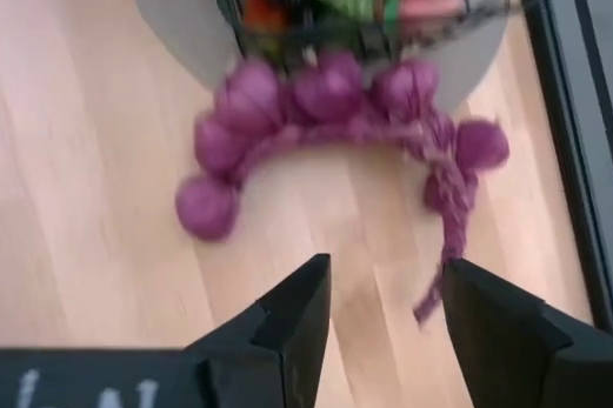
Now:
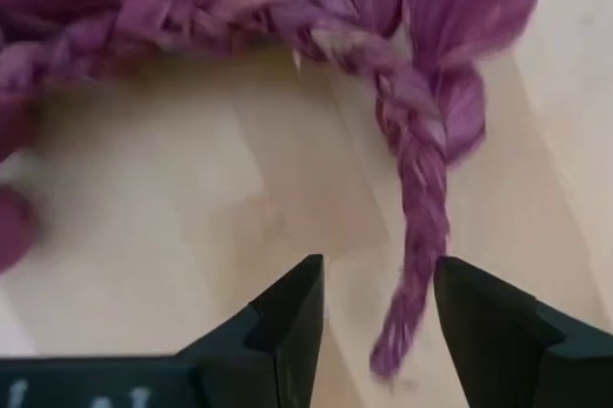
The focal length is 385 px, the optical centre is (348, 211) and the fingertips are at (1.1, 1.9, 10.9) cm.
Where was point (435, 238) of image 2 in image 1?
[461, 248]
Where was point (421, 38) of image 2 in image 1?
[461, 158]
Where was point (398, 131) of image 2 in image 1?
[446, 197]
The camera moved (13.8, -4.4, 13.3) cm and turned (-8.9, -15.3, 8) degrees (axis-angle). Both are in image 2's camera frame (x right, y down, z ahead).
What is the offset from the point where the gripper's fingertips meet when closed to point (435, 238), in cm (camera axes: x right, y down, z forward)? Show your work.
In image 1: (461, 248)
Lens distortion: small
Corrected for the turn = (461, 248) rotated by (8.9, 15.3, -8) degrees = (586, 163)
Parallax in x = 586 - 435 = 151 px
Pixels from centre = 586 - 348 = 238 px
Depth = (focal length * move right - pixels from centre * move ahead) / parallax = (385 * 13.8 - 238 * 13.3) / 151 = (5313 - 3165.4) / 151 = 2147.6 / 151 = 14.2 cm
Right of the camera = (x - centre x) * depth / focal length = (435 - 348) * 14.2 / 385 = 3.2 cm
Down from the camera = (y - centre y) * depth / focal length = (238 - 211) * 14.2 / 385 = 1.0 cm
From the fingertips = (right, down, depth) - fingertips = (3.2, 1.0, 14.2) - (1.1, 1.9, 10.9) = (2.1, -0.9, 3.3) cm
Would closing now pinch that exact spot? no
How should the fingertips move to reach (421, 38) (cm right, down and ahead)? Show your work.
In image 1: (461, 158)
Lens distortion: small
Corrected for the turn = (461, 158) rotated by (8.9, 15.3, -8) degrees = (578, 58)
Parallax in x = 578 - 421 = 157 px
Pixels from centre = 578 - 348 = 230 px
Depth = (focal length * move right - pixels from centre * move ahead) / parallax = (385 * 13.8 - 230 * 13.3) / 157 = (5313 - 3059) / 157 = 2254 / 157 = 14.4 cm
Right of the camera = (x - centre x) * depth / focal length = (421 - 348) * 14.4 / 385 = 2.7 cm
Down from the camera = (y - centre y) * depth / focal length = (38 - 211) * 14.4 / 385 = -6.5 cm
From the fingertips = (right, down, depth) - fingertips = (2.7, -6.5, 14.4) - (1.1, 1.9, 10.9) = (1.6, -8.4, 3.5) cm
Would closing now pinch that exact spot? no
